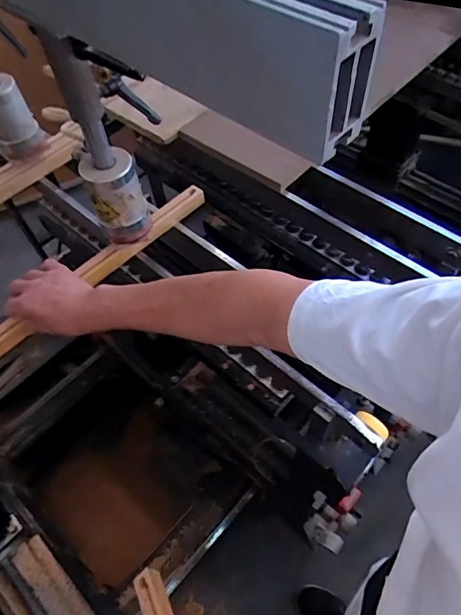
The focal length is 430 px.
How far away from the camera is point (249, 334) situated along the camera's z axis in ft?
1.377

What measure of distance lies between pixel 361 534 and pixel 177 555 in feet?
1.848

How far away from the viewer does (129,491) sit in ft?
4.887

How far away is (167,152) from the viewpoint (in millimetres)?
1025

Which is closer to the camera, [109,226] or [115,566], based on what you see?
[109,226]

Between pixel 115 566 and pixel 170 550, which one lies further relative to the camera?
pixel 115 566

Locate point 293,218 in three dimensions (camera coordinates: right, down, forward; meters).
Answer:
(0.114, -0.159, 0.782)

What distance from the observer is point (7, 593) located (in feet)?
2.678

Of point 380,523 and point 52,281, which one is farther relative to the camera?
point 380,523

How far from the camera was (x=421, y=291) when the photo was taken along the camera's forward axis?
0.298 metres

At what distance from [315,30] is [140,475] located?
1.508 metres

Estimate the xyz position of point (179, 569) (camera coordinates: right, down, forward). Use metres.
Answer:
(-0.122, 0.628, 1.028)

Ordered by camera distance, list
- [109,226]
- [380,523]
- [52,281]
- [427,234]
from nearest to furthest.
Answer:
1. [52,281]
2. [109,226]
3. [427,234]
4. [380,523]

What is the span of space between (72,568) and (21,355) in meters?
0.920

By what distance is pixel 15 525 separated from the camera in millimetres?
857

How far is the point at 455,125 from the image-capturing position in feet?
5.445

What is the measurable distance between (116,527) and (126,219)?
122.7 centimetres

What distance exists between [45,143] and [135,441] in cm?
102.5

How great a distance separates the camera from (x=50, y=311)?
532 mm

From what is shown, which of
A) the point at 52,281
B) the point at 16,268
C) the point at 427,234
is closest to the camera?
the point at 52,281

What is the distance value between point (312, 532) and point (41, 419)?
2.670 ft

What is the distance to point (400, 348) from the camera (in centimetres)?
28.4

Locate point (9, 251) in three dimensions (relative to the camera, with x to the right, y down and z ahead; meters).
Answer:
(-1.106, -0.279, 2.203)
